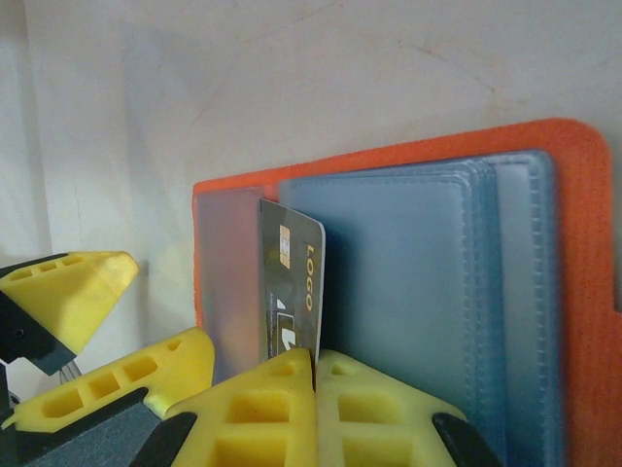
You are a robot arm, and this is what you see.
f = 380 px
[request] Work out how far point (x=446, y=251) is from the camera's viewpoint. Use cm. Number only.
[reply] 6.9
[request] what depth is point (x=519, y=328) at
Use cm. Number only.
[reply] 6.3
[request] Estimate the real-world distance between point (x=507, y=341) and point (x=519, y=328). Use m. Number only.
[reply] 0.003
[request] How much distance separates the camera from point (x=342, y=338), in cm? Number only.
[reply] 9.3
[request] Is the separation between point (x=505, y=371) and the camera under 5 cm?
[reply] No.
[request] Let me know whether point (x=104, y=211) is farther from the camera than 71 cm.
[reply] No.
